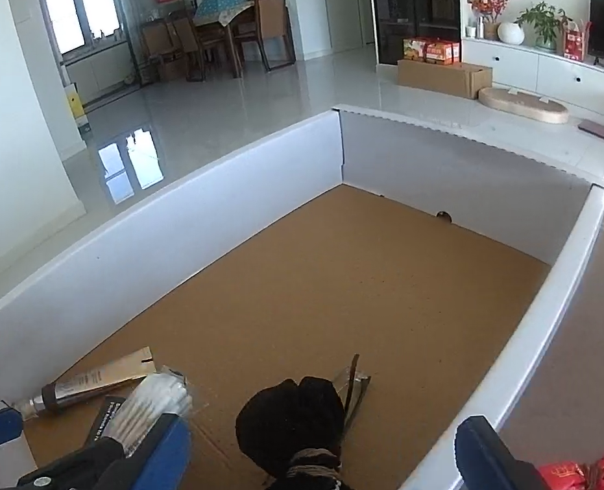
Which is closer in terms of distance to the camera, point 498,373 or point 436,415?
point 498,373

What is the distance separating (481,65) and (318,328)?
290.5cm

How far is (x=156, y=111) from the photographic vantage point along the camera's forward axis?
135.92 inches

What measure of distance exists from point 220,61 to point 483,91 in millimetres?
2866

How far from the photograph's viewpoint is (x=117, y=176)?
2.267m

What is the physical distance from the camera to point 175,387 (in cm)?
20.0

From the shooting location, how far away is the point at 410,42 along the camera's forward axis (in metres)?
2.654

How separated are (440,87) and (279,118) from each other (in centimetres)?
113.9

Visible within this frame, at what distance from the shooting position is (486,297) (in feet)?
0.980

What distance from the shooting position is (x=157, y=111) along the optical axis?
11.306ft

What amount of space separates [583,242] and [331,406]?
0.562ft

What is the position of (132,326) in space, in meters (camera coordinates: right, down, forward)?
(-0.155, 0.069, 0.335)

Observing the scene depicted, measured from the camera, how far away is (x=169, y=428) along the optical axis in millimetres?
96

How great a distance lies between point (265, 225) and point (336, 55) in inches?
169.11

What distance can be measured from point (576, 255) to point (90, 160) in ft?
10.382

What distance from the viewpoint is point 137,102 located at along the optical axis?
3985 mm

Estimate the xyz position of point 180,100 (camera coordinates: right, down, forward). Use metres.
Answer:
(-1.166, -1.425, 3.582)

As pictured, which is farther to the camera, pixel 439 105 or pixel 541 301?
pixel 439 105

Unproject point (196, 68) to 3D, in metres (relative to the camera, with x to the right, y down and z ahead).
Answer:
(-1.199, -2.056, 4.168)

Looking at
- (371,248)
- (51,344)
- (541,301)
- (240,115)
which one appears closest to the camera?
(541,301)

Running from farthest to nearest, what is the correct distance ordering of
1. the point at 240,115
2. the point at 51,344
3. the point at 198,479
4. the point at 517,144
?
the point at 240,115 > the point at 517,144 > the point at 51,344 > the point at 198,479

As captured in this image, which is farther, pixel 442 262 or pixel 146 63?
pixel 146 63

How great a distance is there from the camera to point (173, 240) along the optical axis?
35.2cm
